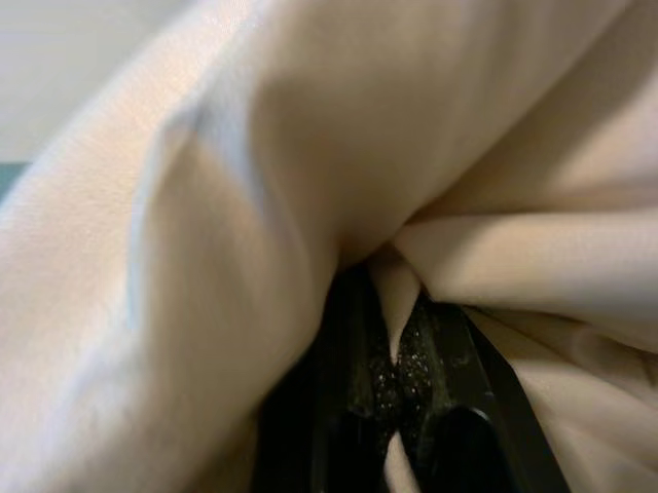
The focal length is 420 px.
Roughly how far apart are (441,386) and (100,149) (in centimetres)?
7.5

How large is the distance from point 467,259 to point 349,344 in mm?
23

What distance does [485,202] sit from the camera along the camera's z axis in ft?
0.23

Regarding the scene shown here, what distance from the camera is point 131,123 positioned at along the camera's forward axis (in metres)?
0.08

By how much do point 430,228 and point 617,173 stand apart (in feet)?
0.10

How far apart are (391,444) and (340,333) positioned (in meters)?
0.02

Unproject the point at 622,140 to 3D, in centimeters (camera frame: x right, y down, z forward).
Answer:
(4.6, -1.6, 6.5)

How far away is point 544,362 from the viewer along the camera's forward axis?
0.252ft

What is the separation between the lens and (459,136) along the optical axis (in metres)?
0.06

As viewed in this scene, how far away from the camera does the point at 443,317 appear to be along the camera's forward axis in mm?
68

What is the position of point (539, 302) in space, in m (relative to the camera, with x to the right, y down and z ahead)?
(0.034, 0.010, 0.067)

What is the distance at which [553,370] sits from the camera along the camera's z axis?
0.252 feet

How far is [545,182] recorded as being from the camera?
0.07m

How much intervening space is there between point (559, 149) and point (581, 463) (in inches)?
2.14

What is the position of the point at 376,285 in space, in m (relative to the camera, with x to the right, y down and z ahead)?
(0.008, 0.008, 0.072)

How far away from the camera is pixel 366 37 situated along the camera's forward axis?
55 mm

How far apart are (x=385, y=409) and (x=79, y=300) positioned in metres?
0.05

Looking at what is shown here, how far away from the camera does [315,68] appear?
5.5cm
